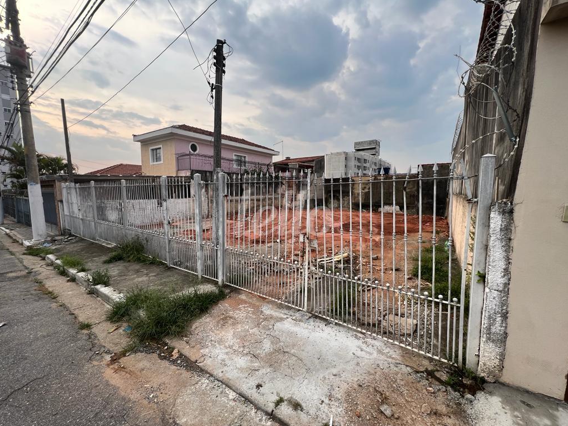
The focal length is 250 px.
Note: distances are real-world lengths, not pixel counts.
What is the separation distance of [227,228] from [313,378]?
273 cm

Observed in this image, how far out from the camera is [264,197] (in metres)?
3.91

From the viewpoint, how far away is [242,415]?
77.5 inches

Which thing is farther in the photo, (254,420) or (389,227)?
(389,227)

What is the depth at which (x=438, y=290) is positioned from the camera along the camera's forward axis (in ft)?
11.8

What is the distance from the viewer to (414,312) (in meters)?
3.31

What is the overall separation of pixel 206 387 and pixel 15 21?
1428 centimetres

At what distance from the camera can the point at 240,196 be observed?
4.27m

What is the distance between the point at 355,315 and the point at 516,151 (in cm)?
240

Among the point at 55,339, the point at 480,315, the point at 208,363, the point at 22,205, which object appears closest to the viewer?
the point at 480,315

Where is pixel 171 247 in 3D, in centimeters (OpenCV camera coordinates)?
(-237, 71, 521)

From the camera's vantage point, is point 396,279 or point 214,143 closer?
point 396,279

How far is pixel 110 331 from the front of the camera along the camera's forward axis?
3206 mm

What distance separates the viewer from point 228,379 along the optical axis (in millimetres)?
2327

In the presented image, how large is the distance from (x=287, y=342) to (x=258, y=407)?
0.82 m

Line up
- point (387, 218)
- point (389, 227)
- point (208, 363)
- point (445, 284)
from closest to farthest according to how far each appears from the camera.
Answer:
point (208, 363)
point (445, 284)
point (389, 227)
point (387, 218)

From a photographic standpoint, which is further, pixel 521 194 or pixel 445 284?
pixel 445 284

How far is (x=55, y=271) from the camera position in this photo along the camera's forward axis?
228 inches

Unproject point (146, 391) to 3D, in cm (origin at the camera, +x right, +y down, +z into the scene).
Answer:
(-125, 161, 224)

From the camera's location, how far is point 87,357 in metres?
2.72

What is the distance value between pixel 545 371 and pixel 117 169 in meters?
23.0

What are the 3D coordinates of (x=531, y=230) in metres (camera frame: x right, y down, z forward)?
(1.88, 0.13, 1.88)

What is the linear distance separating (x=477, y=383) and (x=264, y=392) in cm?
183
